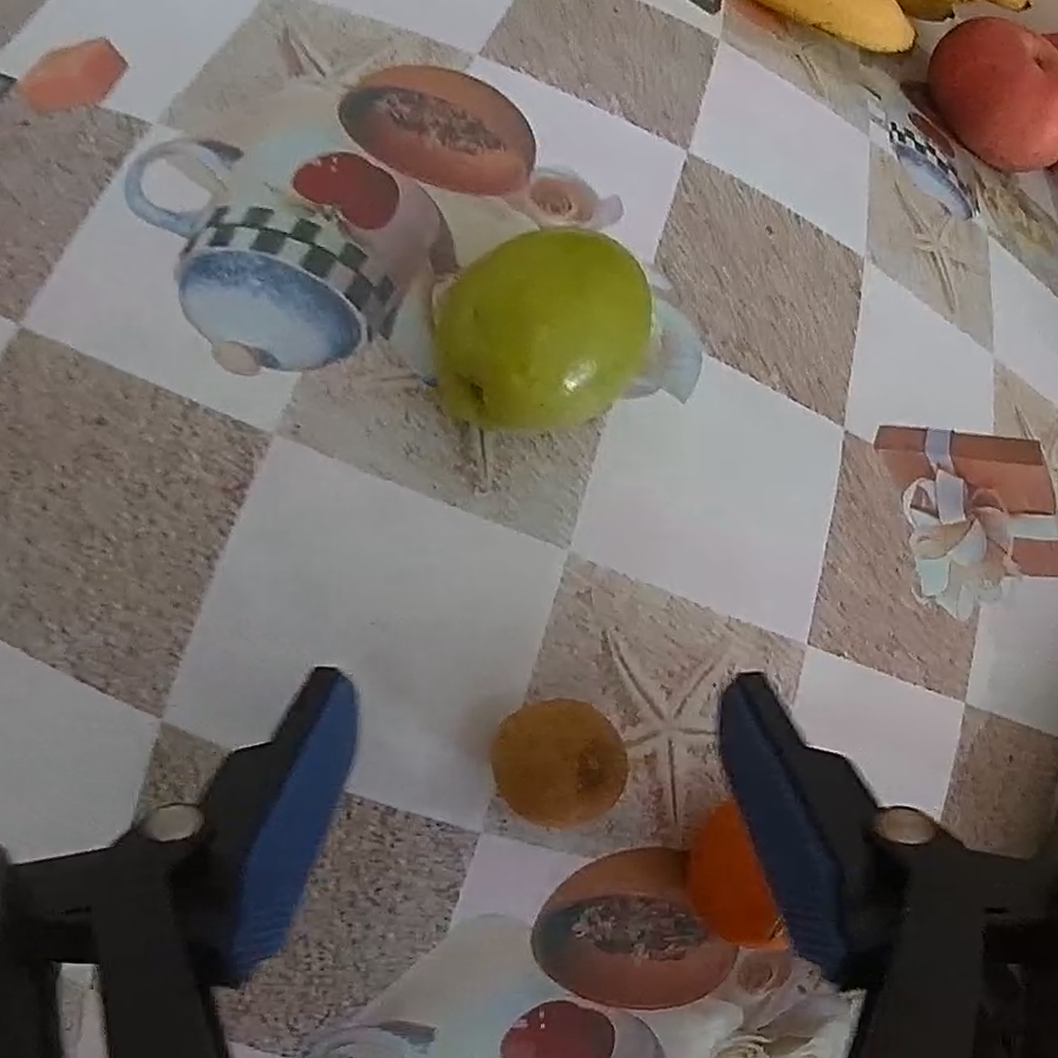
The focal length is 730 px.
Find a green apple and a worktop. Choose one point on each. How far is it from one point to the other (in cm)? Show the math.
Green apple: at (546, 332), depth: about 12.7 cm
Worktop: at (402, 556), depth: about 14.2 cm
Difference in the image plane: about 5.0 cm
Depth difference = 14.2 - 12.7 = 1.5 cm
Straight-line distance = sqrt(difference in the image plane^2 + depth difference^2) = sqrt(5.0^2 + 1.5^2) = 5.2 cm
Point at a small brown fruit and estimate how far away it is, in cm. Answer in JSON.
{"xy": [561, 763], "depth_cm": 11.9}
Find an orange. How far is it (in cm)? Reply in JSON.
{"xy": [726, 875], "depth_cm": 12.5}
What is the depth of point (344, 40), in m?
0.167
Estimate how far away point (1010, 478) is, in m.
0.206
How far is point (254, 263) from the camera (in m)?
0.147
